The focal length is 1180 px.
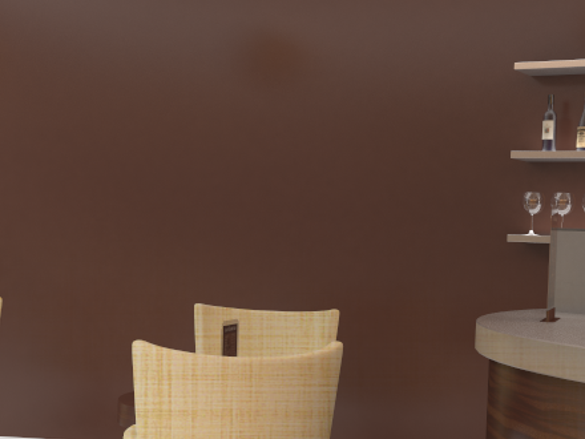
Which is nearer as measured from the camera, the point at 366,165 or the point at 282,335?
the point at 282,335

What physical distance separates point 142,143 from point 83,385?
4.85ft

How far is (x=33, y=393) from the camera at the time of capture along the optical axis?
7022mm

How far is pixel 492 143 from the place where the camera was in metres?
6.30

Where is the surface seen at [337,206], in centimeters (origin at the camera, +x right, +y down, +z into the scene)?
(25, -7, 664)

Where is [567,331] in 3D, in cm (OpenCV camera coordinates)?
(87, 36, 374)

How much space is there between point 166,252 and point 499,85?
6.97ft

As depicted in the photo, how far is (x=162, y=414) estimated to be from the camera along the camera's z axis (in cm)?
380

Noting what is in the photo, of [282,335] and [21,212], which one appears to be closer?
[282,335]

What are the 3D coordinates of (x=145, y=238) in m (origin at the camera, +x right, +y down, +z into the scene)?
(-0.86, 0.12, 6.92)

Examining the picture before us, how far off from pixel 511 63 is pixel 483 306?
129 centimetres

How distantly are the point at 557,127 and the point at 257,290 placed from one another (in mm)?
1913

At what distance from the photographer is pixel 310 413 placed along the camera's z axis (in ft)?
12.7

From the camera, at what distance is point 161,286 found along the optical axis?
6.90 m

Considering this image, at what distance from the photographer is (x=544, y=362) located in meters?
3.40

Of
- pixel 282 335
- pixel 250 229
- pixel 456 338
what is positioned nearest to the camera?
pixel 282 335

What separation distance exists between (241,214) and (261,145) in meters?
0.41

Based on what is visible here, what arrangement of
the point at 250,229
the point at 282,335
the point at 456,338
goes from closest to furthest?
the point at 282,335
the point at 456,338
the point at 250,229

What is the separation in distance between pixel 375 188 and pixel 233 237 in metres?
0.88

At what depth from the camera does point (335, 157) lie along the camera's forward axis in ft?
21.8

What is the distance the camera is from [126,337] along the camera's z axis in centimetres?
694

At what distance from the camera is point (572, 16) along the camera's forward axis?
20.1 feet

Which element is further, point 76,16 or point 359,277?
point 76,16
